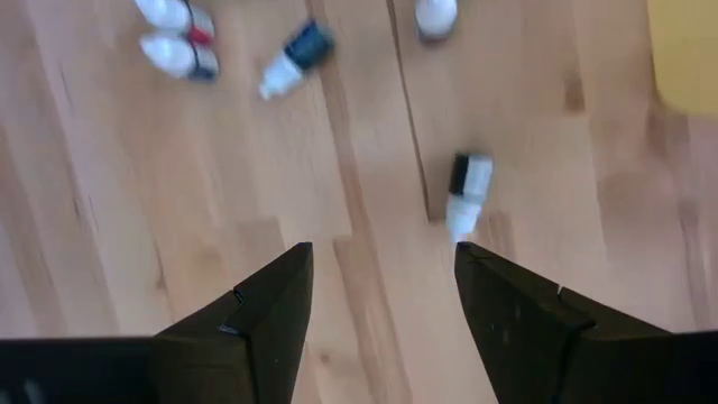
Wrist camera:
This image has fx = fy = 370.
Operator: distance gripper fingertips→the small white-capped bottle near x=185, y=60? Measure in inches. Digits only.
Robot: 6.0
